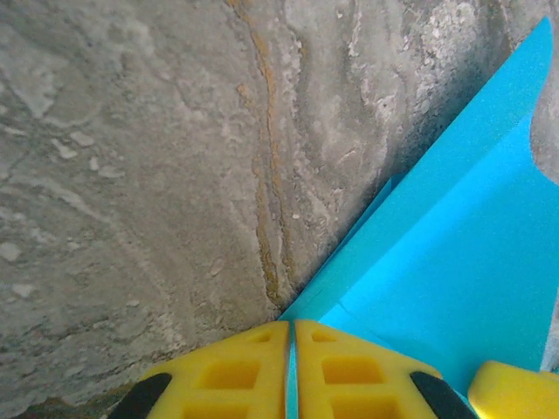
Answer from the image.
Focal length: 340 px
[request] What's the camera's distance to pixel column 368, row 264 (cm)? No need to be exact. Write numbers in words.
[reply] ten centimetres
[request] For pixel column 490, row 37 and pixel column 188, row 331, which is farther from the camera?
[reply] pixel column 490, row 37
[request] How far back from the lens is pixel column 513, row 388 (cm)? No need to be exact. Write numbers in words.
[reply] ten centimetres
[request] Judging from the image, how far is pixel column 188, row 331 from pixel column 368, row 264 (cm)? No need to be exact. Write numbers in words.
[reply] five centimetres
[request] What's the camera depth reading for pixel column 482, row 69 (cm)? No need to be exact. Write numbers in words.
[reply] eleven centimetres
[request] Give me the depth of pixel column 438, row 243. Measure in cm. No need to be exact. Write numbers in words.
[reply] eleven centimetres
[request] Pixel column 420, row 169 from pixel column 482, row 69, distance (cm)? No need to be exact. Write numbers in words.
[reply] five centimetres
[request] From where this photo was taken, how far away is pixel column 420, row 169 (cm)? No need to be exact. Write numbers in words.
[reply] ten centimetres
